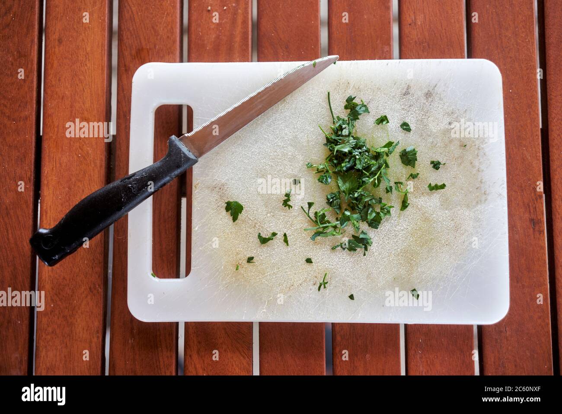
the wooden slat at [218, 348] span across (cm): 4.7
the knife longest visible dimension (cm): 21.8
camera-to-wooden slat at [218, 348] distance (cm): 33.0
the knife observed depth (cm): 28.9
